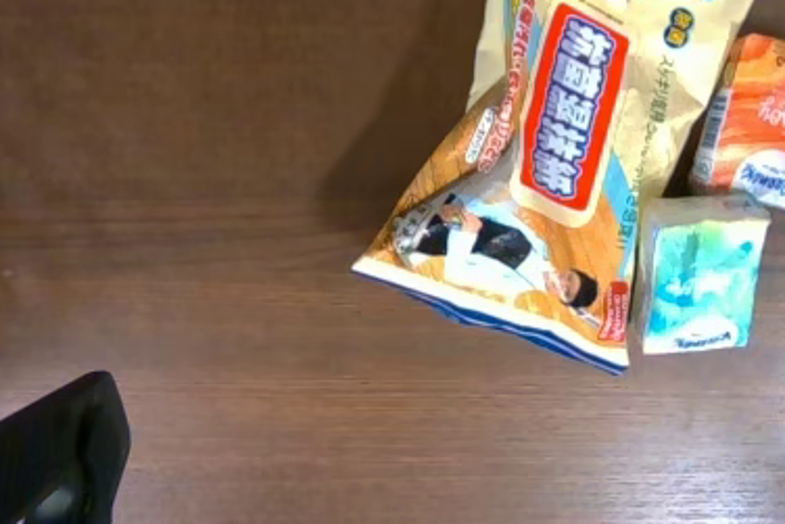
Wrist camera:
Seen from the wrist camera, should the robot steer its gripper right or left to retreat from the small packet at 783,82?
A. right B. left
B. left
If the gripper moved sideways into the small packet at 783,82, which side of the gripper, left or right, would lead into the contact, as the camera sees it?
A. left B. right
B. right
